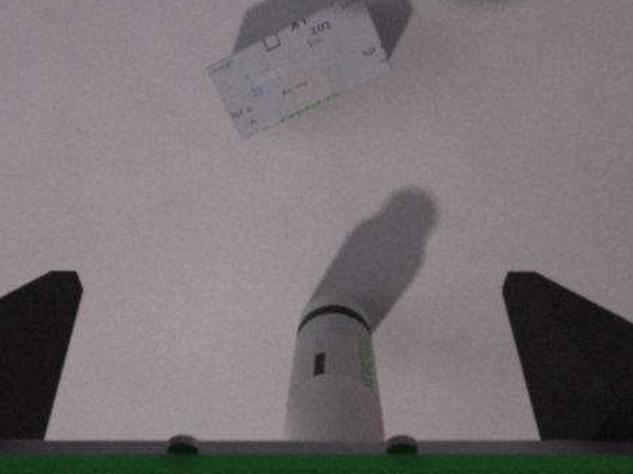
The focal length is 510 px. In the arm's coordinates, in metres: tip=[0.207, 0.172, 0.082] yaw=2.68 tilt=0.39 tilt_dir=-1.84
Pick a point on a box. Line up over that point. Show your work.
Box: at (300, 66)
Spot straight below the gripper: (317, 157)
Error right in the picture ≈ -0.007 m
Error up in the picture ≈ 0.051 m
Picture right, in the arm's axes = (cos(yaw), sin(yaw)) = (cos(2.68), sin(2.68)) = (-0.895, 0.445)
Picture up, in the arm's axes = (-sin(yaw), cos(yaw)) = (-0.445, -0.895)
Move = error right * picture right + error up * picture up = -0.007 * (-0.895, 0.445) + 0.051 * (-0.445, -0.895) = (-0.016, -0.049) m
New position = tip + move = (0.207, 0.172) + (-0.016, -0.049) = (0.191, 0.123) m
Distance to move = sqrt((-0.016)^2 + (-0.049)^2) = 0.052 m
Already lined up (within 0.02 m)? 0.052 >= 0.02, so no
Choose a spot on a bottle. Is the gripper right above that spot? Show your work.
Bottle: at (334, 375)
Spot straight below the gripper: (317, 157)
Error right in the picture ≈ 0.011 m
Error up in the picture ≈ -0.087 m
Picture right, in the arm's axes = (cos(yaw), sin(yaw)) = (cos(2.68), sin(2.68)) = (-0.895, 0.445)
Picture up, in the arm's axes = (-sin(yaw), cos(yaw)) = (-0.445, -0.895)
Move = error right * picture right + error up * picture up = 0.011 * (-0.895, 0.445) + (-0.087) * (-0.445, -0.895) = (0.029, 0.083) m
New position = tip + move = (0.207, 0.172) + (0.029, 0.083) = (0.236, 0.255) m
Distance to move = sqrt(0.029^2 + 0.083^2) = 0.088 m
Lined up (within 0.02 m)? 0.088 >= 0.02, so no
